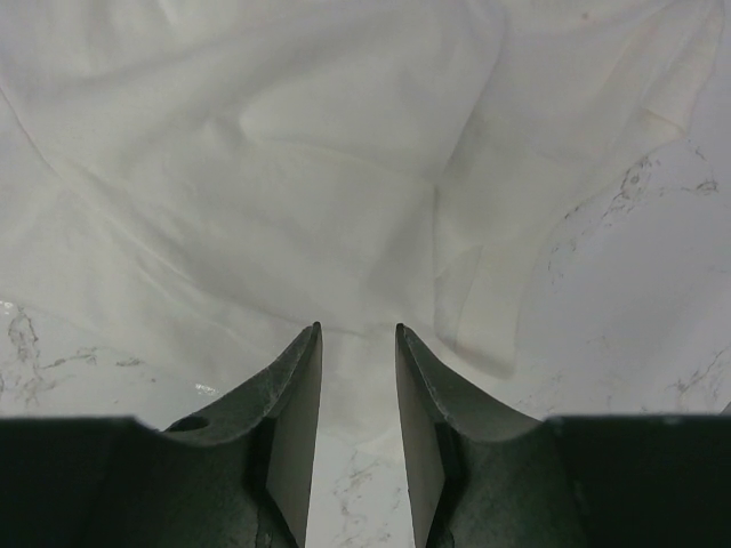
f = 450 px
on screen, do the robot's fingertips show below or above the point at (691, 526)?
above

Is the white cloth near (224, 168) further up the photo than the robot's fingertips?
yes

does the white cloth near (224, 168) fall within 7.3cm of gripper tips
no

